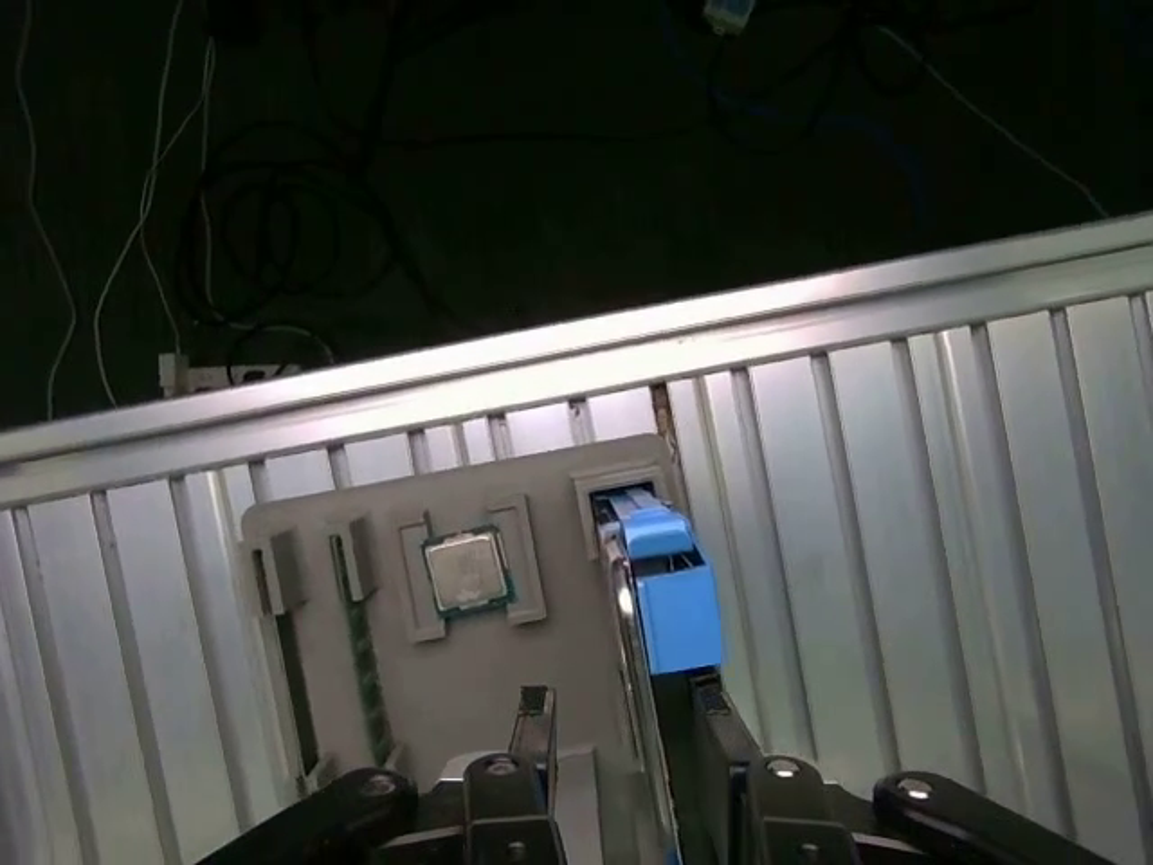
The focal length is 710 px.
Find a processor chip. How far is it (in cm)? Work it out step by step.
Position in the image: (465, 563)
Opposite edges: (459, 534), (476, 610)
Size in the image = √((476 − 459)² + (610 − 534)²) = 78 px
Actual size ≈ 3.6 cm
Depth = focal length × actual size / size in the image = 710 × 3.6 / 78 = 32.8 cm
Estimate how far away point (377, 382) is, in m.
0.346
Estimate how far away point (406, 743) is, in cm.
33.9
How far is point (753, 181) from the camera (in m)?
1.178
